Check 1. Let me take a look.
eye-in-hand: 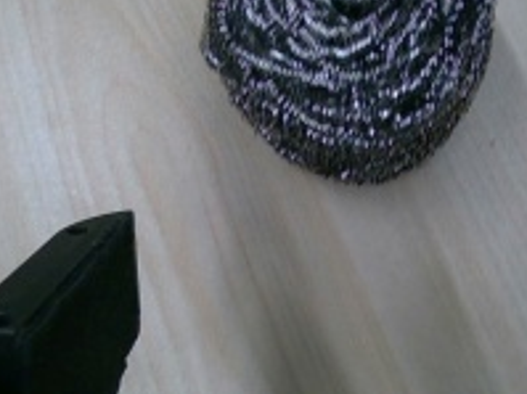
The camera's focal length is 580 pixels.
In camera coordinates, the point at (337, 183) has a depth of 6 inches.
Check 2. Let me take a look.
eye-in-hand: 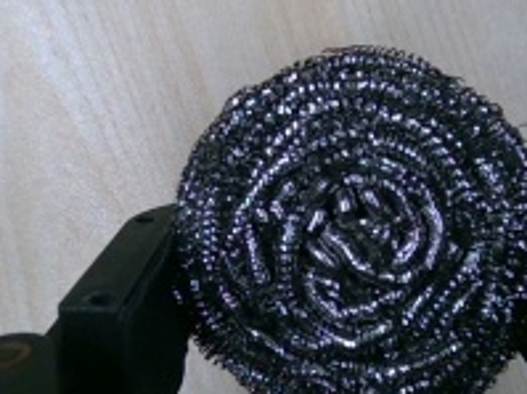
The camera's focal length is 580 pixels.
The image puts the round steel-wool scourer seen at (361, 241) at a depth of 3 inches.
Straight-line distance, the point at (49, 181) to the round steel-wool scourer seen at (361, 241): 3 inches.
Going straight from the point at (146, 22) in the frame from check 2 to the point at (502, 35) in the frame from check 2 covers 3 inches.
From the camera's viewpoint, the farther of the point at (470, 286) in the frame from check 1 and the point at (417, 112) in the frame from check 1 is the point at (470, 286) in the frame from check 1.
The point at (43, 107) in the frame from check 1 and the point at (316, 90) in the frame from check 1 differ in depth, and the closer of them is the point at (316, 90) in the frame from check 1.
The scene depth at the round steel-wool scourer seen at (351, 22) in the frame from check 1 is 4 inches.
